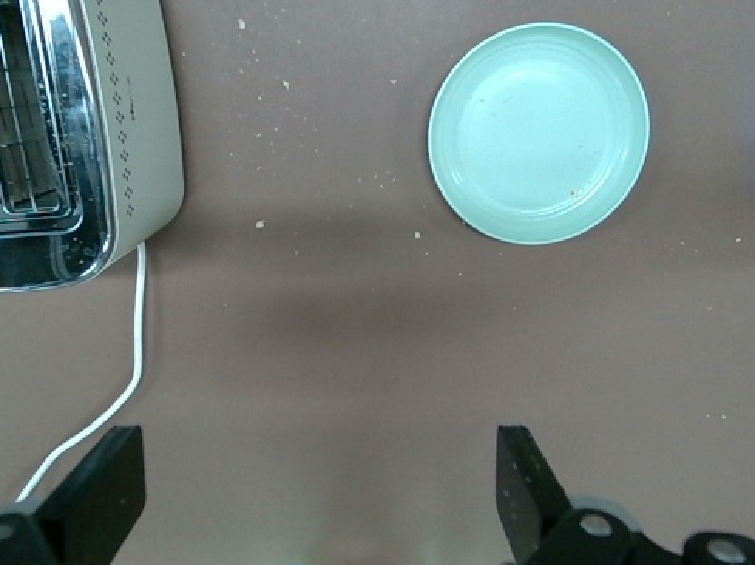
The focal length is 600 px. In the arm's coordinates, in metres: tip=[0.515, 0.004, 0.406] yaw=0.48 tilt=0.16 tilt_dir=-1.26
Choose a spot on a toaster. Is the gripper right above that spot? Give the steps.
Toaster: pixel (48, 19)
Spot straight below the gripper: (360, 171)
Gap right in the picture ≈ -0.185 m
Gap up in the picture ≈ 0.130 m
Picture right, in the arm's axes = (cos(yaw), sin(yaw)) = (cos(0.48), sin(0.48)) = (0.887, 0.462)
Picture up, in the arm's axes = (-sin(yaw), cos(yaw)) = (-0.462, 0.887)
Move = gap right × picture right + gap up × picture up = -0.185 × (0.887, 0.462) + 0.130 × (-0.462, 0.887) = (-0.224, 0.030) m
Goal = tip + move = (0.515, 0.004) + (-0.224, 0.030) = (0.291, 0.034) m
Distance to move = √((-0.224)² + 0.030²) = 0.226 m
Lined up (within 0.02 m)? 0.226 ≥ 0.02, so no
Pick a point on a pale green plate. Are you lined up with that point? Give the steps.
Pale green plate: pixel (538, 135)
Spot straight below the gripper: (360, 171)
Gap right in the picture ≈ 0.164 m
Gap up in the picture ≈ 0.032 m
Picture right, in the arm's axes = (cos(yaw), sin(yaw)) = (cos(0.48), sin(0.48)) = (0.887, 0.462)
Picture up, in the arm's axes = (-sin(yaw), cos(yaw)) = (-0.462, 0.887)
Move = gap right × picture right + gap up × picture up = 0.164 × (0.887, 0.462) + 0.032 × (-0.462, 0.887) = (0.131, 0.104) m
Goal = tip + move = (0.515, 0.004) + (0.131, 0.104) = (0.646, 0.108) m
Distance to move = √(0.131² + 0.104²) = 0.167 m
Lined up (within 0.02 m)? 0.167 ≥ 0.02, so no
